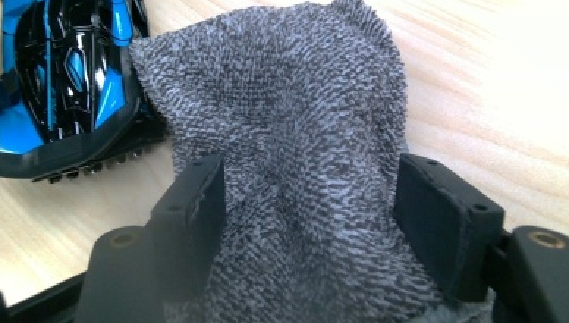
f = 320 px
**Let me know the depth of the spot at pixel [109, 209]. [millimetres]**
133 millimetres.

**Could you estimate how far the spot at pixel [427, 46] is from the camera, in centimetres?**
15.2 centimetres.

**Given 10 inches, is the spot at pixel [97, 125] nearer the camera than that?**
Yes.

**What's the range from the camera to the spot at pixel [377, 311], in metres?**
0.078 metres.

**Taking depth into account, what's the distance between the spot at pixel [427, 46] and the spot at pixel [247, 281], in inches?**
5.3 inches.

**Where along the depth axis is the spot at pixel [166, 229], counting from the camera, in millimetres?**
68 millimetres.

